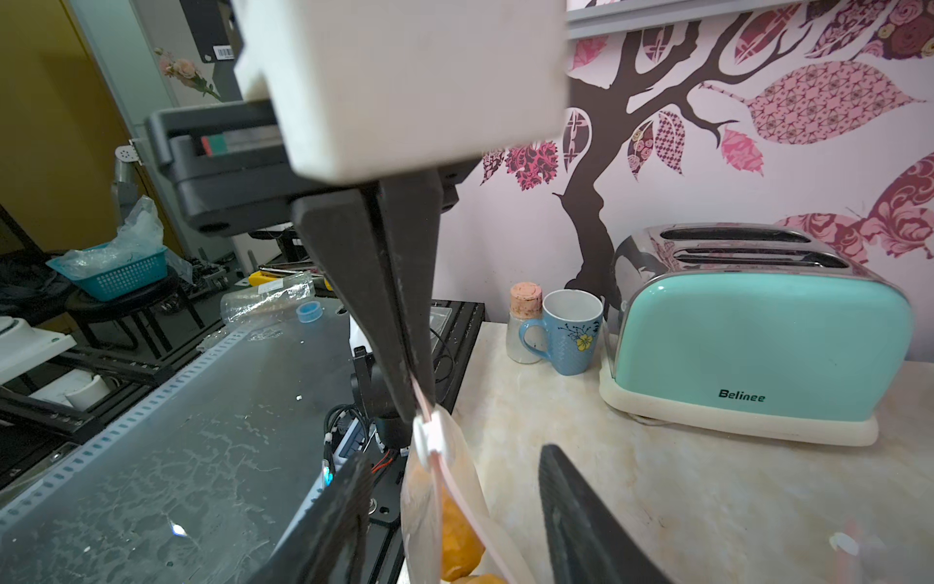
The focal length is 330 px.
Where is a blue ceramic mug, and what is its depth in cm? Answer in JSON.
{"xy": [566, 333], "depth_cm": 45.2}
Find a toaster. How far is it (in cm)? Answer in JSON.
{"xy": [759, 348], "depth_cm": 34.2}
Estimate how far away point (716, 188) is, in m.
0.48
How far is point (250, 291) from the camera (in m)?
0.70
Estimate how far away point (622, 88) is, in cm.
46.2
